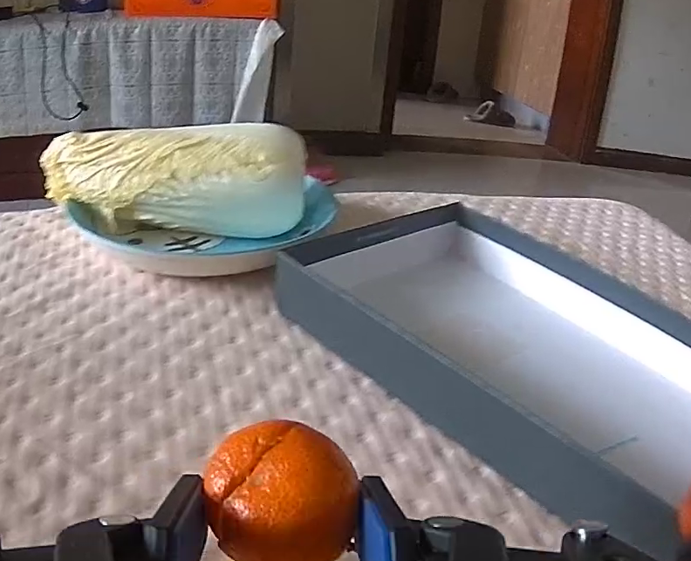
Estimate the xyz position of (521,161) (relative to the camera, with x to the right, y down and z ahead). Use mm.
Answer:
(722, -491, 2583)

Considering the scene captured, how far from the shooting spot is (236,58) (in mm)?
1652

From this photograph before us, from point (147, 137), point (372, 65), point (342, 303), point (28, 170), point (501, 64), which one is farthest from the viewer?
point (501, 64)

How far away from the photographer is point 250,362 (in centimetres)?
35.2

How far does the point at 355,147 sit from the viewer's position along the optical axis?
230.3 centimetres

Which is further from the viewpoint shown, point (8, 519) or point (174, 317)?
point (174, 317)

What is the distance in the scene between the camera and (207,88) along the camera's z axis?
1676mm

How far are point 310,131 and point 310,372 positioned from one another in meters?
1.961

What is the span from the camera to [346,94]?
2.214 meters

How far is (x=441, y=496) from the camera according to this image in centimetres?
27.8

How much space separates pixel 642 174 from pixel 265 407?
288.6 cm

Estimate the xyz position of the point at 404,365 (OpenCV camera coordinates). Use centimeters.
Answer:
(3.0, 4.2, 32.6)

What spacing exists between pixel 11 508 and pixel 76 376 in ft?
0.319

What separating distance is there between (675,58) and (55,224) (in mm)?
2864

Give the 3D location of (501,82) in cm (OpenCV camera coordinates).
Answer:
(84.9, -107.2, 335.1)

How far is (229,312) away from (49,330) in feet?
0.365

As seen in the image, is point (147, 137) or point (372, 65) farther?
point (372, 65)

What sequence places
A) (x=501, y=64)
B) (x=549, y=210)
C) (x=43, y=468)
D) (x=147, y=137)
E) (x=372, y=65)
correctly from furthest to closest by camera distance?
1. (x=501, y=64)
2. (x=372, y=65)
3. (x=549, y=210)
4. (x=147, y=137)
5. (x=43, y=468)

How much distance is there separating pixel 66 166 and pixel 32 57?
1.302m

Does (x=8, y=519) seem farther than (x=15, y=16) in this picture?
No

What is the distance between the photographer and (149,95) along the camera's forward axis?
163.8cm

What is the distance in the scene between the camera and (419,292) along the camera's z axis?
0.436 metres

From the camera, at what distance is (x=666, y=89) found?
103.06 inches
